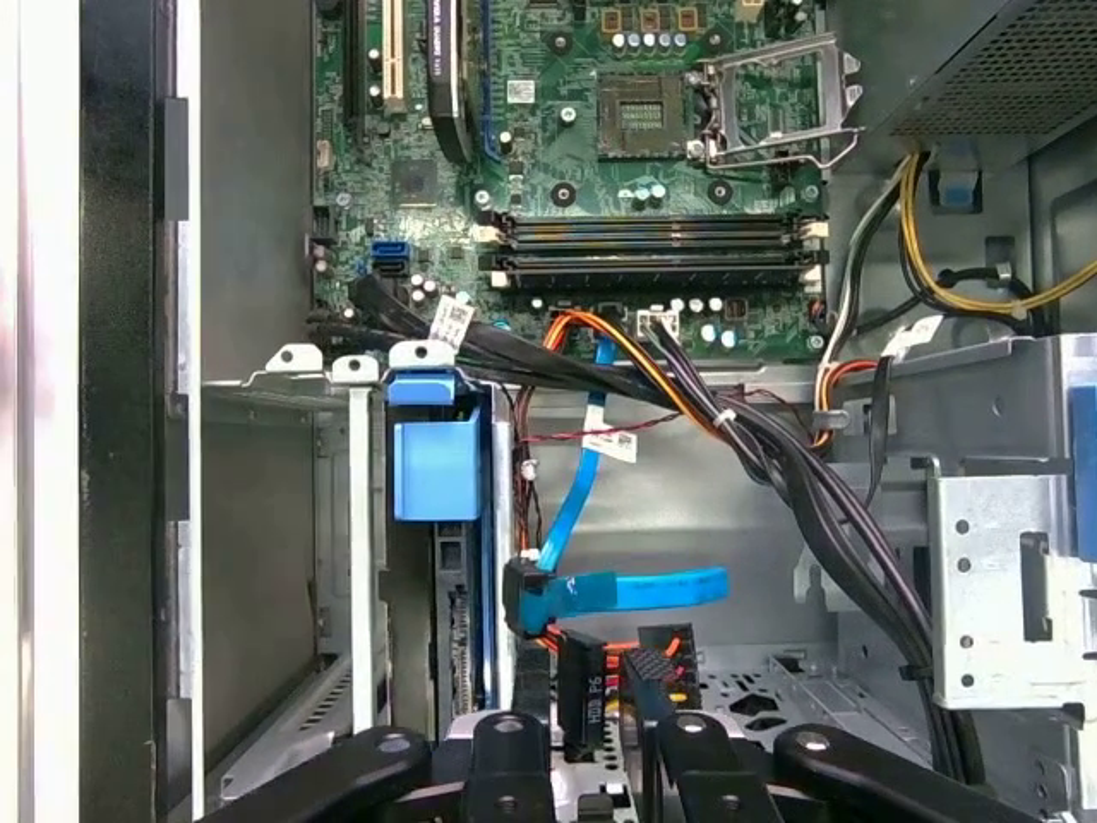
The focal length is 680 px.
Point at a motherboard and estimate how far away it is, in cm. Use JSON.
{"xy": [516, 153], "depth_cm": 32.7}
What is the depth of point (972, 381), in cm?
21.5
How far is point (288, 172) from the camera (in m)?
0.294
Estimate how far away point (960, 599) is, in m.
0.177
